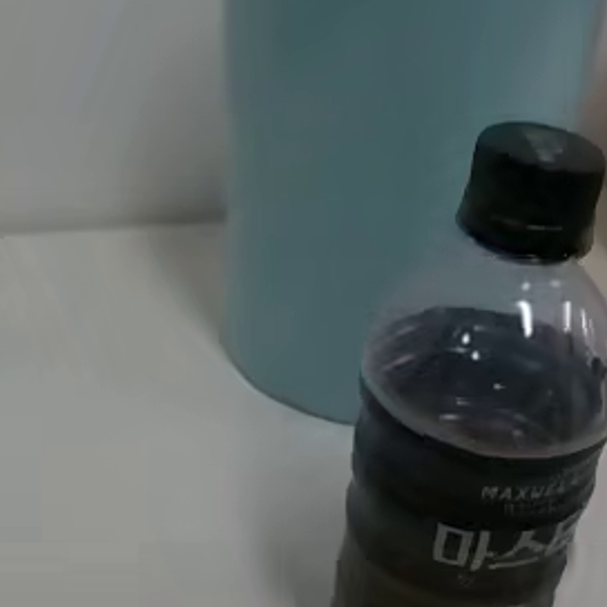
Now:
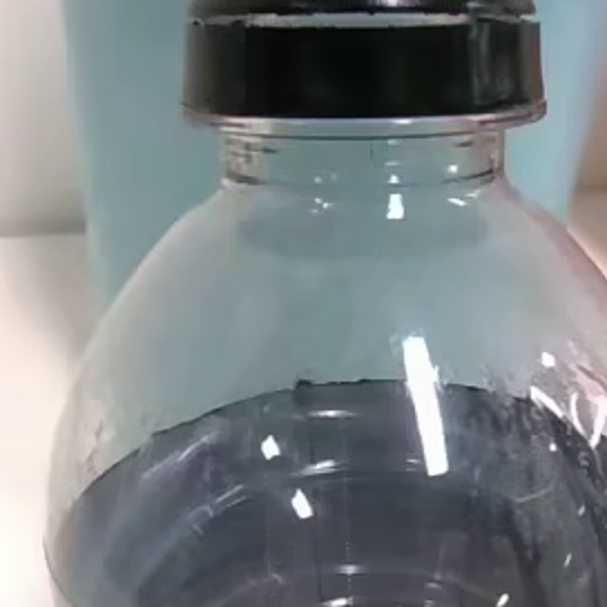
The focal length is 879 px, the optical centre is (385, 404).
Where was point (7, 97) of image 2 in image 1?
[146, 122]
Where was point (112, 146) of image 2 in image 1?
[268, 171]
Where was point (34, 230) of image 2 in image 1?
[156, 222]
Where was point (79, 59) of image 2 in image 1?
[249, 117]
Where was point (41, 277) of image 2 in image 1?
[169, 257]
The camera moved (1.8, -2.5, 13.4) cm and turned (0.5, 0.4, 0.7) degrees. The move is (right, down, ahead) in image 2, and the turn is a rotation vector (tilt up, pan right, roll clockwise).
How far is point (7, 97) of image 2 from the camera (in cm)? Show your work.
In image 1: (146, 122)
Lens distortion: small
Corrected for the turn = (146, 122) rotated by (-0.5, -0.4, -0.7) degrees = (137, 133)
Parallax in x = 137 − 7 = 130 px
Pixels from centre = 137 − 385 = -248 px
Depth = (focal length × move right − pixels from centre × move ahead) ÷ parallax = (879 × 1.8 − (-248) × 13.4) ÷ 130 = (1582.2 − (-3323.2)) ÷ 130 = 4905.4 ÷ 130 = 37.7 cm
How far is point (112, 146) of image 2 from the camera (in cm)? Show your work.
In image 1: (268, 171)
Lens distortion: small
Corrected for the turn = (268, 171) rotated by (-0.5, -0.4, -0.7) degrees = (259, 180)
Parallax in x = 259 − 112 = 147 px
Pixels from centre = 259 − 385 = -126 px
Depth = (focal length × move right − pixels from centre × move ahead) ÷ parallax = (879 × 1.8 − (-126) × 13.4) ÷ 147 = (1582.2 − (-1688.4)) ÷ 147 = 3270.6 ÷ 147 = 22.2 cm
